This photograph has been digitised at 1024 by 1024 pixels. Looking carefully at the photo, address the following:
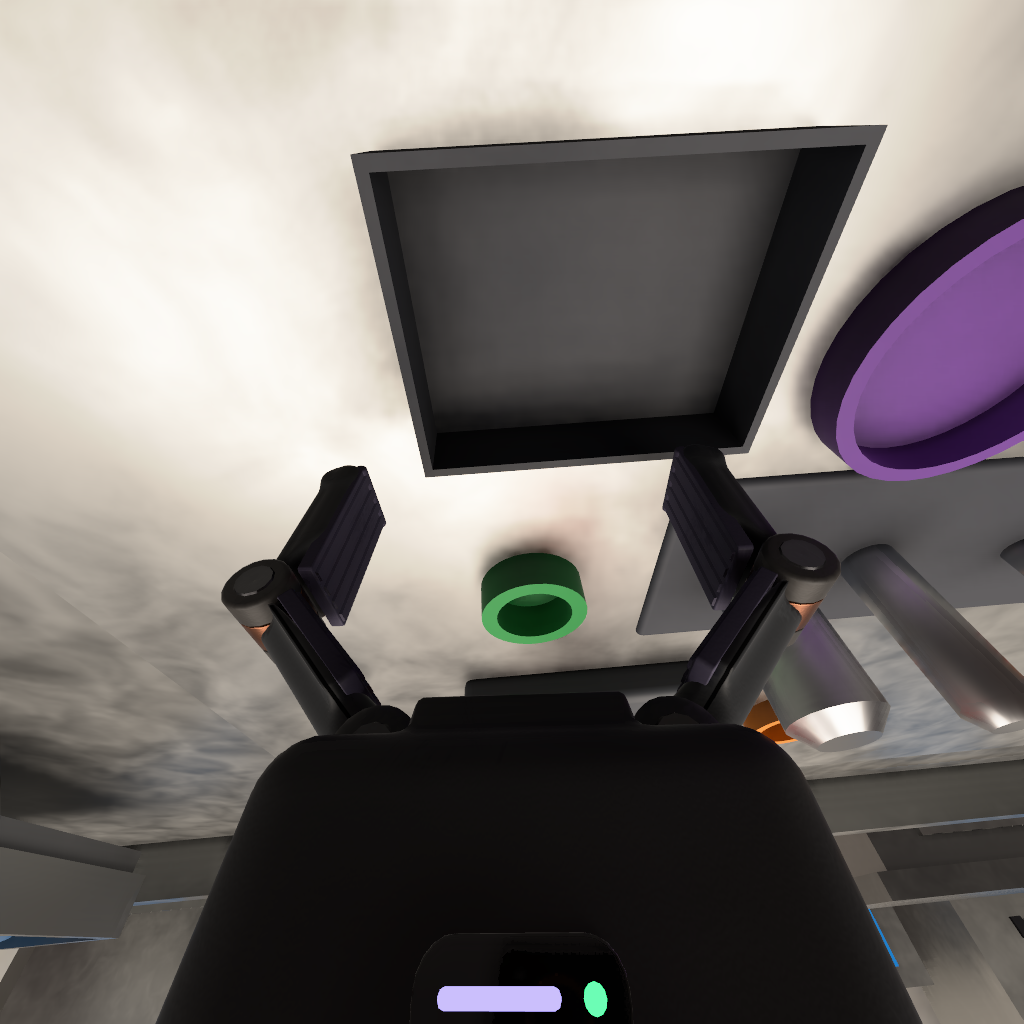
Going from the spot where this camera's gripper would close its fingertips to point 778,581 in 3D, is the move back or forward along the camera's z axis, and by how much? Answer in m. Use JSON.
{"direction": "back", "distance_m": 0.049}

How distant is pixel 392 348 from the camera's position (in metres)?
0.137

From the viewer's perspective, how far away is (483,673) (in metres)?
0.298

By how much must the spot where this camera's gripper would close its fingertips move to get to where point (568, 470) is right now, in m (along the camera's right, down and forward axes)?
(0.022, -0.009, 0.041)

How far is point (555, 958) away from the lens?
37mm

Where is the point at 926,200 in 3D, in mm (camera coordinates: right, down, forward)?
(121, -91, 119)

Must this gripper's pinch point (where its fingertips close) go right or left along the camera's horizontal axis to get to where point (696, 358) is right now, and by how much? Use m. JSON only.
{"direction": "right", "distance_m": 0.064}

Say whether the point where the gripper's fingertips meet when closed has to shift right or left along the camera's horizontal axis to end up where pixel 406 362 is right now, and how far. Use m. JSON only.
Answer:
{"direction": "left", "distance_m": 0.033}

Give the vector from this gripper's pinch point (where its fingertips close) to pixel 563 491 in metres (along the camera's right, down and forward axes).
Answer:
(0.021, 0.000, 0.049)

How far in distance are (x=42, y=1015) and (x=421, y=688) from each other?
9.663 ft

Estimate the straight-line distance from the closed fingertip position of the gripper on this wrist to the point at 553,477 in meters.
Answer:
0.047

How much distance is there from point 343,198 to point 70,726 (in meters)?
0.577

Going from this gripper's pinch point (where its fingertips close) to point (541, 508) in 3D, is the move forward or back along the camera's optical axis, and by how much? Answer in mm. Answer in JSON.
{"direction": "forward", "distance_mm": 55}

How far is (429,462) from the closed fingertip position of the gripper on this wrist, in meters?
0.032

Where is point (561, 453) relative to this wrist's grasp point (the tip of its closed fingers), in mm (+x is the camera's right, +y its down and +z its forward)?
(15, -12, 11)

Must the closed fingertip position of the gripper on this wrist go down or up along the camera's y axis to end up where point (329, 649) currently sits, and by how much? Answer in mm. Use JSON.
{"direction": "down", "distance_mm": 36}

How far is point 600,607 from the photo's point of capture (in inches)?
9.89

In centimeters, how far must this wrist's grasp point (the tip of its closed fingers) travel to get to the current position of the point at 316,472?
9.0

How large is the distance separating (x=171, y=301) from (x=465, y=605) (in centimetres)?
18.2

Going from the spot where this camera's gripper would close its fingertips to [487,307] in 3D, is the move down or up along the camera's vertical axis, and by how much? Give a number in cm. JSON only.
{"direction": "up", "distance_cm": 5.6}
